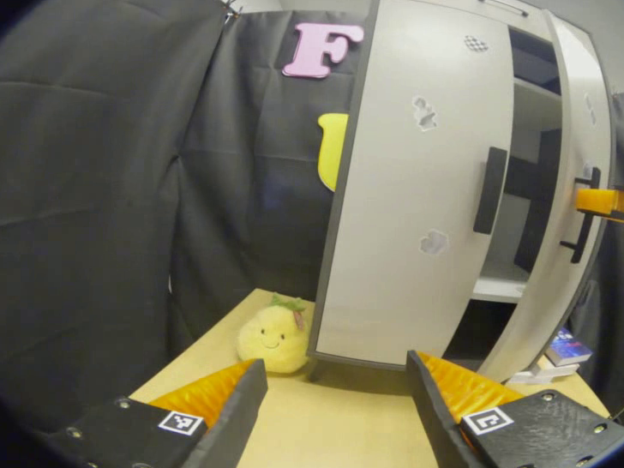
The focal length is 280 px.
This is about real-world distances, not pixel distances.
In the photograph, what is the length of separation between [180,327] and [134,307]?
361mm

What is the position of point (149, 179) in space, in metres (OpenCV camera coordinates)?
(-0.550, -0.200, 0.788)

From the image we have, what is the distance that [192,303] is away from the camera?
108.9 cm

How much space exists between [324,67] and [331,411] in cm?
122.9

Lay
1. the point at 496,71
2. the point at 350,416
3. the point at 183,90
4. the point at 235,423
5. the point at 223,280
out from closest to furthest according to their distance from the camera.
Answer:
the point at 235,423, the point at 496,71, the point at 350,416, the point at 183,90, the point at 223,280

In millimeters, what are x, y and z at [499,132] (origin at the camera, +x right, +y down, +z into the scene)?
(301, -186, 338)

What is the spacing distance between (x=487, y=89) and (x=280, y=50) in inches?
34.78

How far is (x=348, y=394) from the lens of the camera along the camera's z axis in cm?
55.7

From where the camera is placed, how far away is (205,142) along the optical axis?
90.7cm

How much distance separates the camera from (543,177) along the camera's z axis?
51.2 cm

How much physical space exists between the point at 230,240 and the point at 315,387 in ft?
2.196

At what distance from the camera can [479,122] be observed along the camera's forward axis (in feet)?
1.126

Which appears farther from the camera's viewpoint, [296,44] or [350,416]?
[296,44]

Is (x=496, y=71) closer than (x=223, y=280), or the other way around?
(x=496, y=71)

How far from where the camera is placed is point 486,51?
297 millimetres

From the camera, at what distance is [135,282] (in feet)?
2.556

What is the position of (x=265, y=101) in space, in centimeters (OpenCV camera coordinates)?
(-18.2, -55.0, 89.1)

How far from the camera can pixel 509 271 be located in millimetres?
582

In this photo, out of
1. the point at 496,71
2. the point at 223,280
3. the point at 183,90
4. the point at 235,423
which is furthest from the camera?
the point at 223,280

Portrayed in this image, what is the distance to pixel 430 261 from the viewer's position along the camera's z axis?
42.2 cm

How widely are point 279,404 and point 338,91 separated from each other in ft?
3.572

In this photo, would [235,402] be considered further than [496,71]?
No

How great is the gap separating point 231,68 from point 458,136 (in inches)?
36.79
